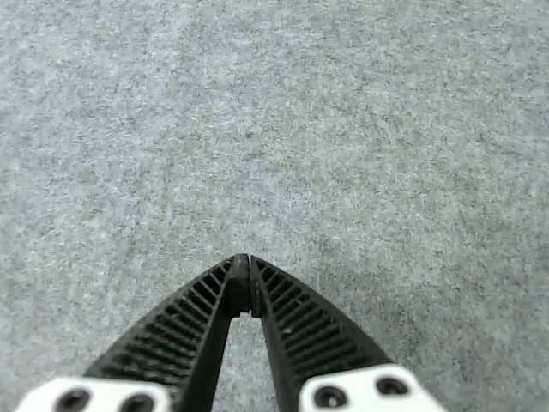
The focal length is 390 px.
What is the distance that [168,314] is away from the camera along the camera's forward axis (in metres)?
0.098

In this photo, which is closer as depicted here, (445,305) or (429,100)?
(445,305)

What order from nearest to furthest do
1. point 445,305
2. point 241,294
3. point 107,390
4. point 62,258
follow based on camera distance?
point 107,390
point 241,294
point 445,305
point 62,258

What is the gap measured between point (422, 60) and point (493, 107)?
0.152 ft

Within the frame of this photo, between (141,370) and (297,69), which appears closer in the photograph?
(141,370)

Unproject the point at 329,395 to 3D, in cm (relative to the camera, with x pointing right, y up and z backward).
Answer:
(1.2, -3.5, -7.2)

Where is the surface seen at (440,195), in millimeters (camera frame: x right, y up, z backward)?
(82, 3, -183)

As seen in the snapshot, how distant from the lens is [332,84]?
21.9 centimetres

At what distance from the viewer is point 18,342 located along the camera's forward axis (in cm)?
17.3

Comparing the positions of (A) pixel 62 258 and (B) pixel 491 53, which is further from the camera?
(B) pixel 491 53

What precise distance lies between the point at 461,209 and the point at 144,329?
0.149 metres

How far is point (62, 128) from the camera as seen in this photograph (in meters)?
0.222

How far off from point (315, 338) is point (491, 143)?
0.157m

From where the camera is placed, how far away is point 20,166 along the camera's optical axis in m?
0.213

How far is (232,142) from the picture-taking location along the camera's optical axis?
20.7 cm

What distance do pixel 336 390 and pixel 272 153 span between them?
0.143m

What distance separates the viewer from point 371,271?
17.0 cm

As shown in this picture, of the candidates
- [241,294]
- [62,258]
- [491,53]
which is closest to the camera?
[241,294]

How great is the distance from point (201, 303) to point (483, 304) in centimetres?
12.0

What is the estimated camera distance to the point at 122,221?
0.193m

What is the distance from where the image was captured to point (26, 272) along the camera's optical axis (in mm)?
187

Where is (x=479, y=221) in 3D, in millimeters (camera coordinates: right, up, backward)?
(96, -9, -176)
